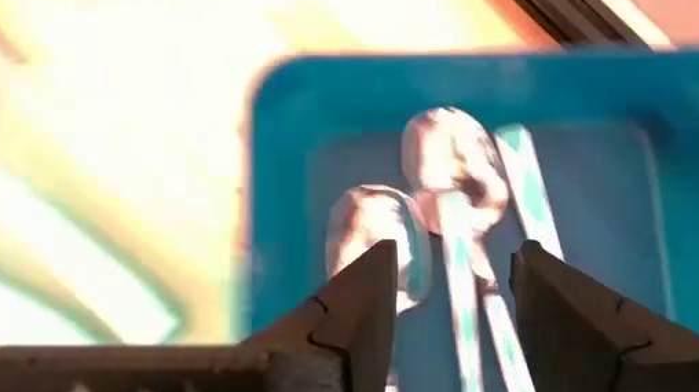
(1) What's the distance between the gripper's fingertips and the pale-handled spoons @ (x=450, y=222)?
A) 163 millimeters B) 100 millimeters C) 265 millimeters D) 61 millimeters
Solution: B) 100 millimeters
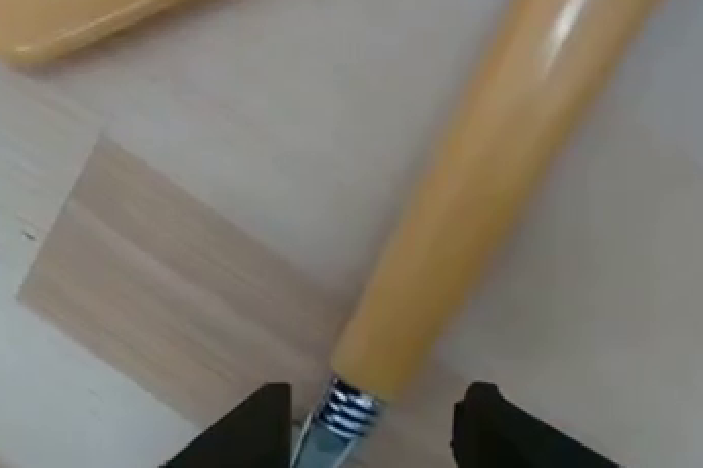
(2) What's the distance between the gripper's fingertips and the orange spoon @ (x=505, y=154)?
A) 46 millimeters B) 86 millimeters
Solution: A) 46 millimeters
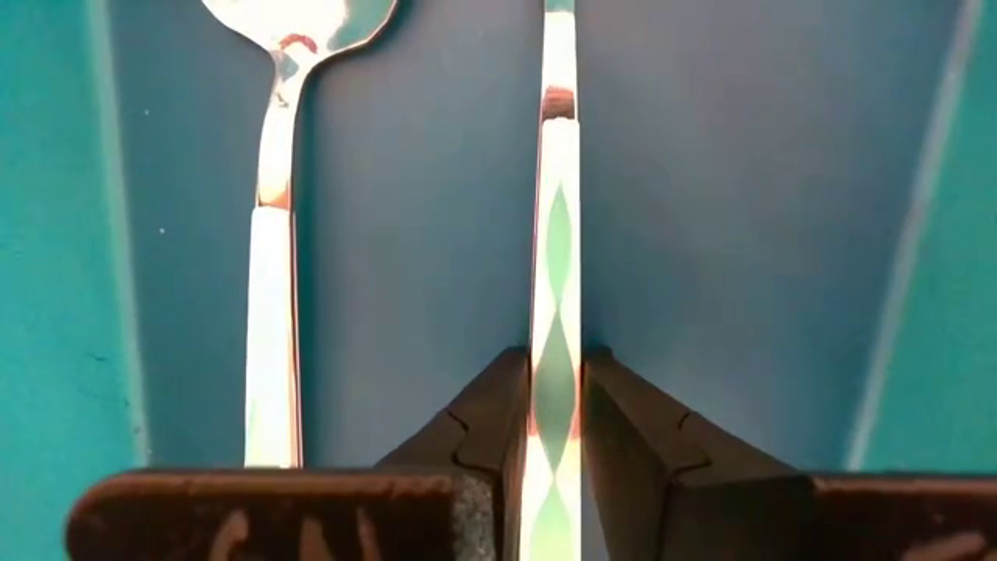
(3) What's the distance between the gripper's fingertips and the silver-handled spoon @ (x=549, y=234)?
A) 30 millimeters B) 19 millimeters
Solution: A) 30 millimeters
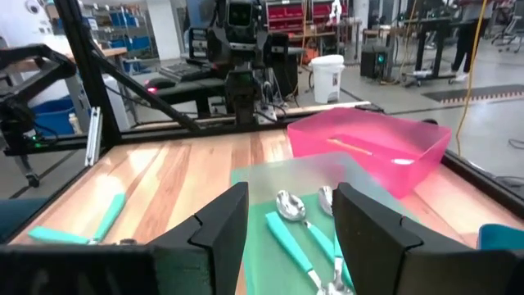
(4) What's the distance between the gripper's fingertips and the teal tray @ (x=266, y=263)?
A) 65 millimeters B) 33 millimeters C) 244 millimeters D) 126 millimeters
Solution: C) 244 millimeters
